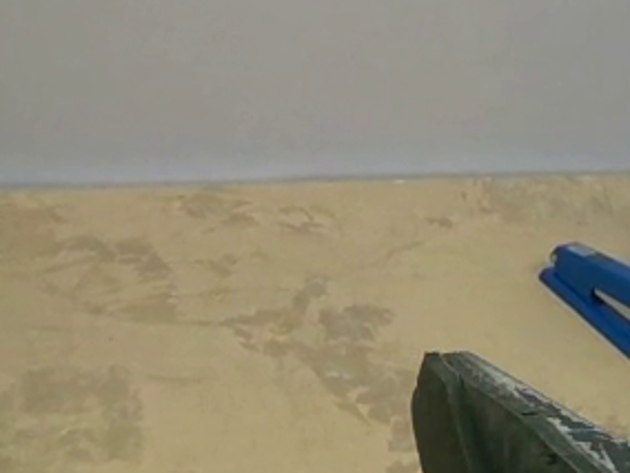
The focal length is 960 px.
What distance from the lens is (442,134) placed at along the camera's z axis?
92.1 cm

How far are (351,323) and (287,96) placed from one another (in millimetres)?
233

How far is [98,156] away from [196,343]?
234 millimetres

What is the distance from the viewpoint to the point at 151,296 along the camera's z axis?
26.68 inches

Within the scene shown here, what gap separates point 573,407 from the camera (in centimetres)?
67.3

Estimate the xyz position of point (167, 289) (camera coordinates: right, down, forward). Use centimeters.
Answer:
(-10.8, 3.8, 68.4)

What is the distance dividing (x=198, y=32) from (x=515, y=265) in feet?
1.053

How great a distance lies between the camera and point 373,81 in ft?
2.808

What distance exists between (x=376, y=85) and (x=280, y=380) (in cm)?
33.1

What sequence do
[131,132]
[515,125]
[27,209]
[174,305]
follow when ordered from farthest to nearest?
[515,125] > [131,132] > [27,209] > [174,305]

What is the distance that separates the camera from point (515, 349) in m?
0.714

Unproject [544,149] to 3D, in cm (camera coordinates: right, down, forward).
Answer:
(22.3, -8.6, 97.8)

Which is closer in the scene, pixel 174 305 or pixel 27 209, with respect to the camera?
pixel 174 305

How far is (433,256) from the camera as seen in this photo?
0.795 meters

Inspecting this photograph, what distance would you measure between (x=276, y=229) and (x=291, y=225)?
0.016 m

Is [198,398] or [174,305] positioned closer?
[198,398]

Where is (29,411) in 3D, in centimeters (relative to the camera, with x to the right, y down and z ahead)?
(-17.2, 10.6, 56.0)

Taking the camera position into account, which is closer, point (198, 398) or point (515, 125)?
point (198, 398)

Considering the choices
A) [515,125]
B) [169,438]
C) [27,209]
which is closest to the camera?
[169,438]

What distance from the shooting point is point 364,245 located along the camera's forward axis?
78.7cm

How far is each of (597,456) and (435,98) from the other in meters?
0.806

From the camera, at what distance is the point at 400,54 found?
2.786 feet

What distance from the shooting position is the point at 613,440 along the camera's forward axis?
0.356 ft
